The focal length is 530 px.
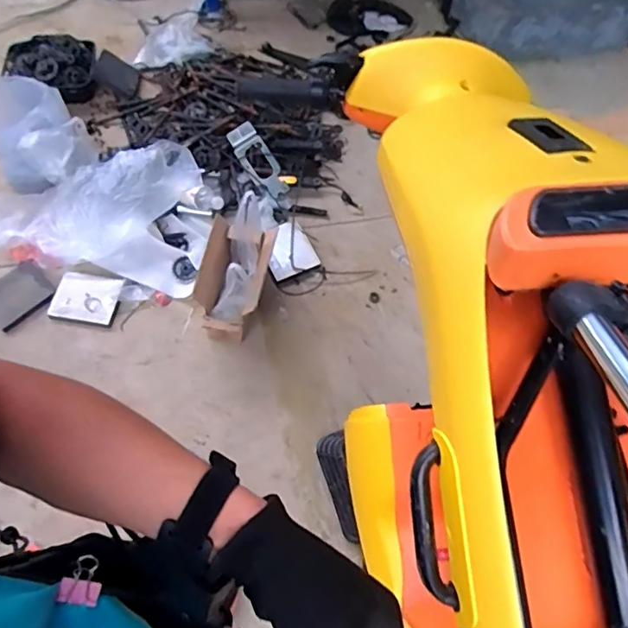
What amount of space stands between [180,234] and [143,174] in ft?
0.722

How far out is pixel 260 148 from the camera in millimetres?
1712

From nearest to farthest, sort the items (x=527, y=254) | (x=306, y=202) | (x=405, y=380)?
(x=527, y=254)
(x=405, y=380)
(x=306, y=202)

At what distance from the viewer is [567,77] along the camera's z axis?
6.680 ft

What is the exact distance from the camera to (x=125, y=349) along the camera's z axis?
149.3 cm

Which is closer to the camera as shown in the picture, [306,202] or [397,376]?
[397,376]

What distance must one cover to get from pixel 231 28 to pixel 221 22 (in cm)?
11.7

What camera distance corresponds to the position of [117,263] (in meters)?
1.553

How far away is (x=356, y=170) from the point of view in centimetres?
183.5

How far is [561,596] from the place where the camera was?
516 mm

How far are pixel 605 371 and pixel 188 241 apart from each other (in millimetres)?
1422

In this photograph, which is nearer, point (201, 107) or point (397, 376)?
point (397, 376)

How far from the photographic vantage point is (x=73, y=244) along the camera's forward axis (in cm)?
154.8

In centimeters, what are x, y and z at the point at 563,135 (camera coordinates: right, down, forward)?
(24.7, -17.7, 51.8)

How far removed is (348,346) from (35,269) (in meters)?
0.964

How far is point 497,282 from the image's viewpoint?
0.424 m

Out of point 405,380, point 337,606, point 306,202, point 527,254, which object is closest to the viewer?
point 337,606

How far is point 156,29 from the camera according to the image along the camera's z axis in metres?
1.984

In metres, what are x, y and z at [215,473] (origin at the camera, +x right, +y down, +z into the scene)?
(-0.065, 0.105, 0.351)

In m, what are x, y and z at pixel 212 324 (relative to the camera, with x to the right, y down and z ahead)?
(-0.261, 0.026, 1.344)

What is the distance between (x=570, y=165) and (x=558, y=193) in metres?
0.078

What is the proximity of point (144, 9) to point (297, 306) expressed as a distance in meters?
1.531

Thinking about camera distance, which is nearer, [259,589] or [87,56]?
[259,589]
